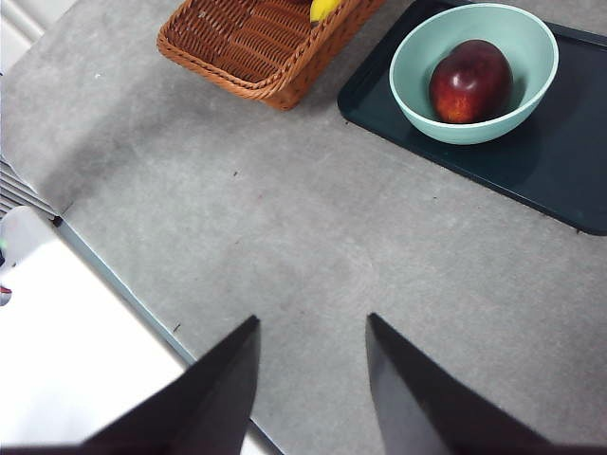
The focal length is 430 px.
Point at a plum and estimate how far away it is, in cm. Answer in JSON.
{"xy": [471, 80], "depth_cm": 32.0}
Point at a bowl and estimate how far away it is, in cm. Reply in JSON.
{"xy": [417, 45], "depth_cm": 36.8}
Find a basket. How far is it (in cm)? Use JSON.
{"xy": [248, 48], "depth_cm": 49.2}
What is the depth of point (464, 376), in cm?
29.3
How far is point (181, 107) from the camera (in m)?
0.50
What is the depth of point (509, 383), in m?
0.28
